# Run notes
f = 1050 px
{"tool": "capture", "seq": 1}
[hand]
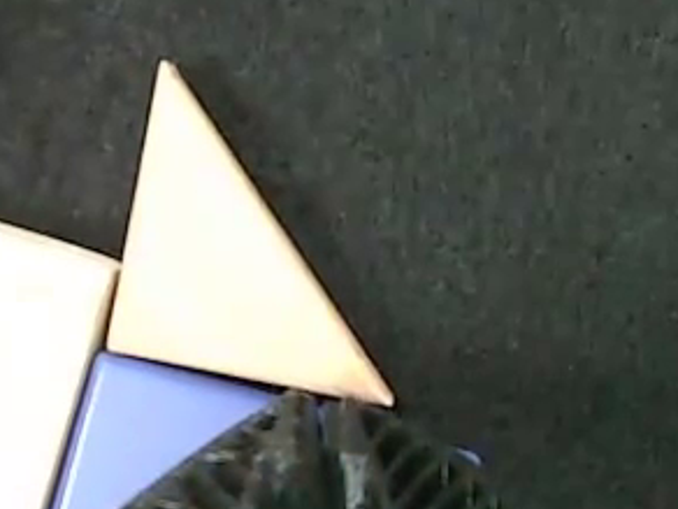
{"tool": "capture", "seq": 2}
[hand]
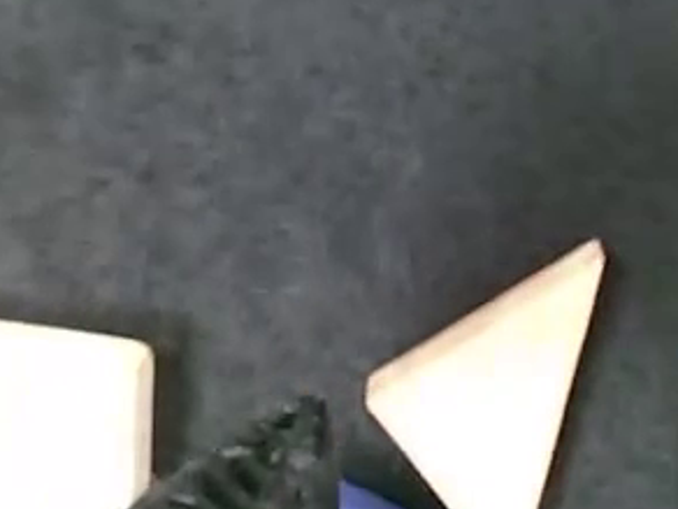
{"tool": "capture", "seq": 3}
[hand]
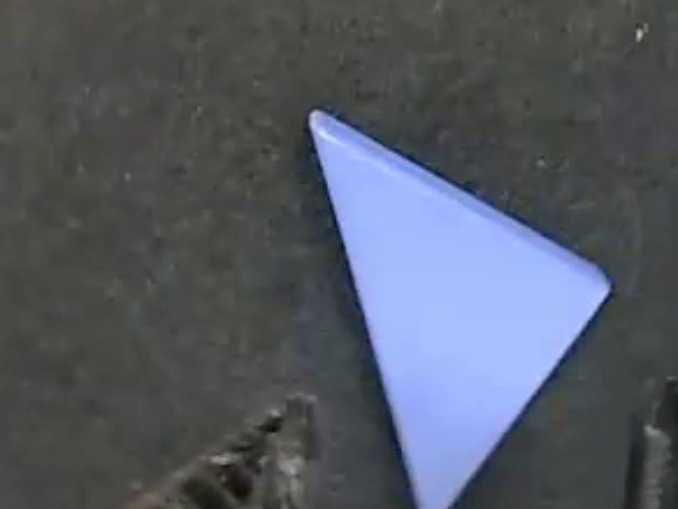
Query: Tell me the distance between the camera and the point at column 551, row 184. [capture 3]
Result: roughly 0.152m
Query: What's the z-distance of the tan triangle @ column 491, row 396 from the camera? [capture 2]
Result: roughly 0.133m
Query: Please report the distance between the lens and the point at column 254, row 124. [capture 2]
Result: roughly 0.129m
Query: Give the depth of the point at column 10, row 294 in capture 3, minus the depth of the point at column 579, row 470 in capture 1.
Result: 0.021m
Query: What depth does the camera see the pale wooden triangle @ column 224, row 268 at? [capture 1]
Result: roughly 0.128m
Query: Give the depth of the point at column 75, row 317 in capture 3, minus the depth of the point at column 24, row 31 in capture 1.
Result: 0.022m
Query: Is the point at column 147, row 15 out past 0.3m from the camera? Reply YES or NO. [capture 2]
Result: NO
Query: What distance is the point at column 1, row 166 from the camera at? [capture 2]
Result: roughly 0.136m
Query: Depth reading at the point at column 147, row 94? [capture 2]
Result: roughly 0.130m
